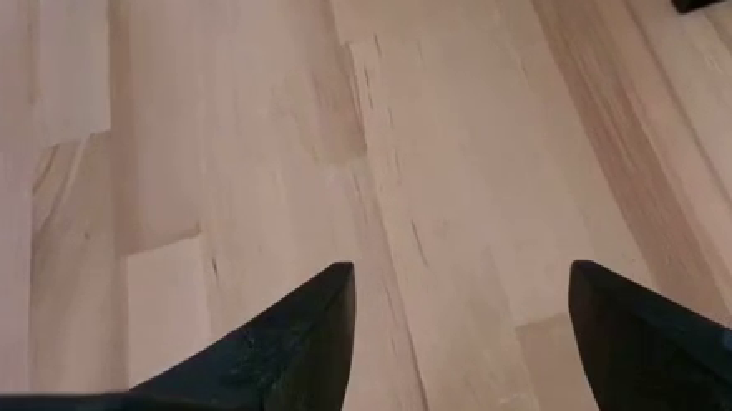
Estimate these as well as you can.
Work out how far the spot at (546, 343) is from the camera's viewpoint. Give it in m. Approximately 0.234 m.
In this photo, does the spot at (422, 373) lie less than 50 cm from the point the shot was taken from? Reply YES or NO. YES
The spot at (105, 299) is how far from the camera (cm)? I'd estimate 28.2 cm.
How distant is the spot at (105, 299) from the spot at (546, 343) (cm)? About 21.5 cm.
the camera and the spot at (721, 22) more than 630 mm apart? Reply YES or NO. NO
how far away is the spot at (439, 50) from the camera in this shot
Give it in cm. Estimated at 29.8 cm.
